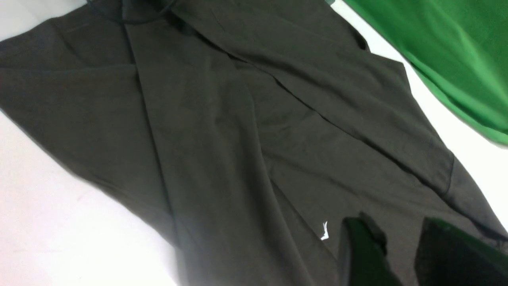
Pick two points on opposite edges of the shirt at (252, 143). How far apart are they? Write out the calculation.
Physical size ≈ 57.3 cm
Edges: (36, 143), (443, 143)
Size in the image = 443 - 36 = 407 px
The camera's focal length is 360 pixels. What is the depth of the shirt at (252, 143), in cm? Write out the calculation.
Distance from the camera = focal length × physical size / size in the image = 360 × 57.3 / 407 = 50.7 cm
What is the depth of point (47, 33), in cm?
46.7
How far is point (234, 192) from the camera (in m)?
0.45
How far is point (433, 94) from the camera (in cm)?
62.8
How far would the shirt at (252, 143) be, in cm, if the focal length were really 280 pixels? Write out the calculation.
Distance from the camera = focal length × physical size / size in the image = 280 × 57.3 / 407 = 39.4 cm
